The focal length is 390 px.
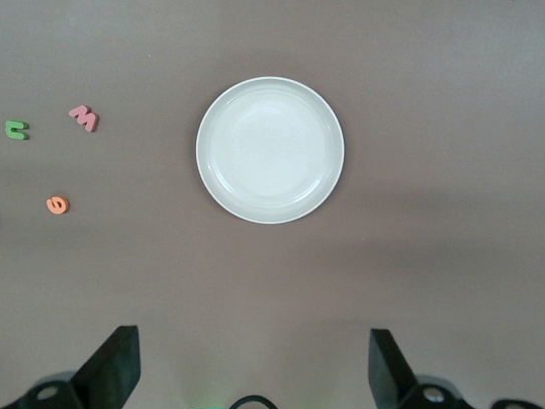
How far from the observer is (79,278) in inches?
23.76

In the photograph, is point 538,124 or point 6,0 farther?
point 538,124

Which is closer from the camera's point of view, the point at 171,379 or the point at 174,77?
the point at 174,77

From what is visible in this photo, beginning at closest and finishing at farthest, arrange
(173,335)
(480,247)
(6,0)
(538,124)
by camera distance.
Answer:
1. (6,0)
2. (538,124)
3. (480,247)
4. (173,335)

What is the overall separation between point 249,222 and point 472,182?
331 mm

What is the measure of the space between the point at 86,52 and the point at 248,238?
1.091 feet

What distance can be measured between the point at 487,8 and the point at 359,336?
509 mm

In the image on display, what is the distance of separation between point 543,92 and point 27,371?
89.4 centimetres

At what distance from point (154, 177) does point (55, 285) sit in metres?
0.24

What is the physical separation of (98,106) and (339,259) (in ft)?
1.33

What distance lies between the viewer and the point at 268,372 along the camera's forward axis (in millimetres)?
652

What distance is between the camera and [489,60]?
512 mm

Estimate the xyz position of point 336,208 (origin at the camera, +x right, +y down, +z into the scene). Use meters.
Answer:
(0.093, 0.005, 0.570)

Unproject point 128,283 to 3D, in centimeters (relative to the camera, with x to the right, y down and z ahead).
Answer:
(-21.9, 12.1, 60.6)

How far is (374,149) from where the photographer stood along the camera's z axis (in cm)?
54.6

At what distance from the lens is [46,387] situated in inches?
4.17

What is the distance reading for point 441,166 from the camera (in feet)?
1.81

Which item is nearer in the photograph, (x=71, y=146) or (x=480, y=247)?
(x=71, y=146)

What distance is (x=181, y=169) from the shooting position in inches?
21.86

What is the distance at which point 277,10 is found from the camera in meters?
0.49

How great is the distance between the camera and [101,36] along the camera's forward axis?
0.50 metres

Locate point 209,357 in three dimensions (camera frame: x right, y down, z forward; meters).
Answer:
(-0.102, 0.249, 0.644)

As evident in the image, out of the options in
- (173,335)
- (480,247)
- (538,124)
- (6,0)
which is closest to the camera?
(6,0)
